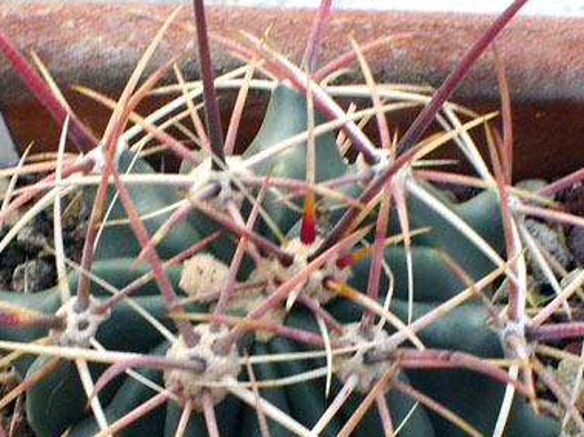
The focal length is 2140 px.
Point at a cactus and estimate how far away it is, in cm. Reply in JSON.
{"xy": [273, 374], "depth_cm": 33.5}
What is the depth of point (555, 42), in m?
0.417
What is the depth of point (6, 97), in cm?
42.5
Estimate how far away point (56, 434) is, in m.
0.356
